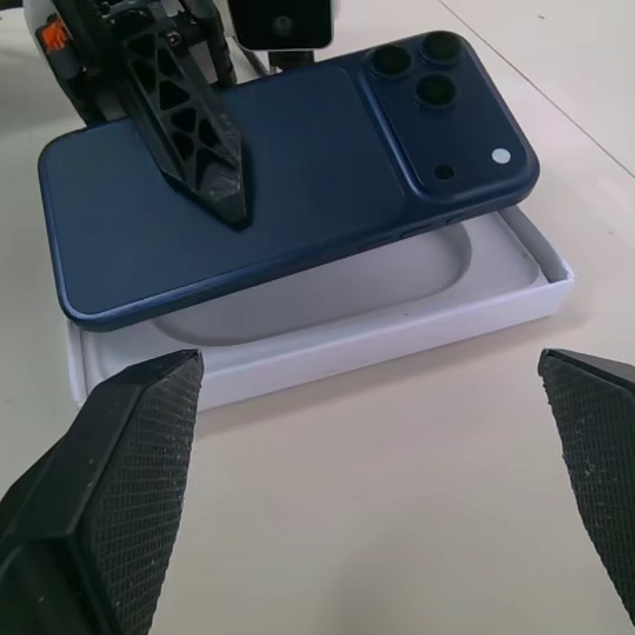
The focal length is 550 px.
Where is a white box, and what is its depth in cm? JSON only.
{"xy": [345, 329], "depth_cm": 19.8}
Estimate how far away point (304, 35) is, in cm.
22.2
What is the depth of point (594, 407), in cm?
8.3
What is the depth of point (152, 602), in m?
0.073
